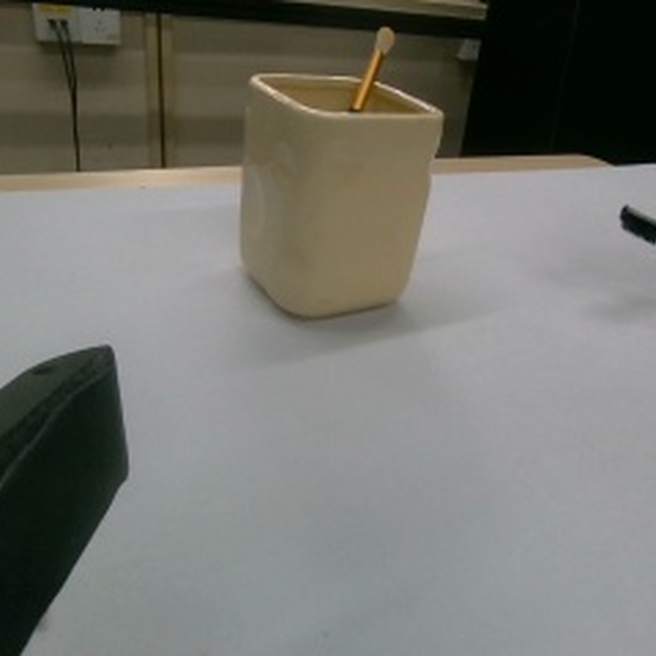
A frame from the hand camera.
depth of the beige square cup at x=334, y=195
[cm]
Looks like 28 centimeters.
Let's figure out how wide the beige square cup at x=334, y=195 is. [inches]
Best guess: 4 inches.
